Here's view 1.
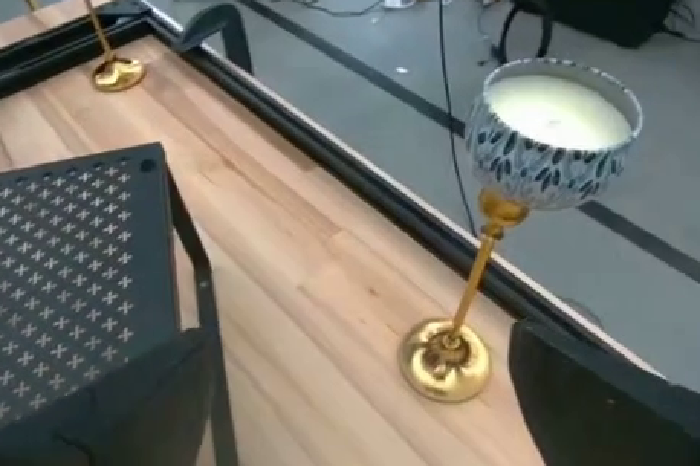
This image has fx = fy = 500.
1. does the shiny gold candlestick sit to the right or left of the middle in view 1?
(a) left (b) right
(a)
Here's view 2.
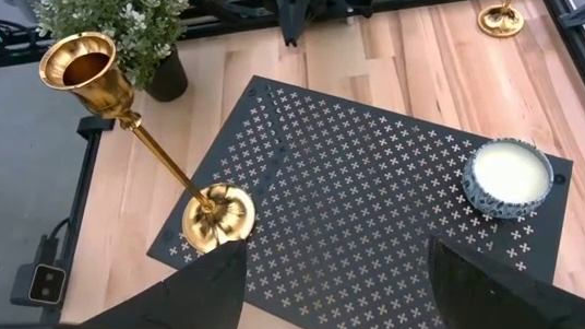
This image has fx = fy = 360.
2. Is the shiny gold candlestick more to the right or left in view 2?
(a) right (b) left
(a)
